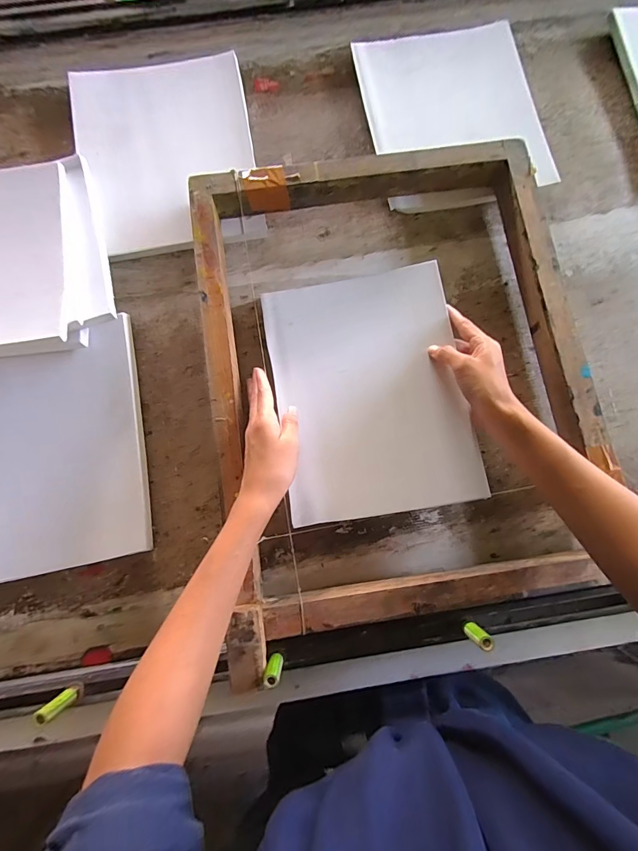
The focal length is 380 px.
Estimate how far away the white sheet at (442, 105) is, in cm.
50.8
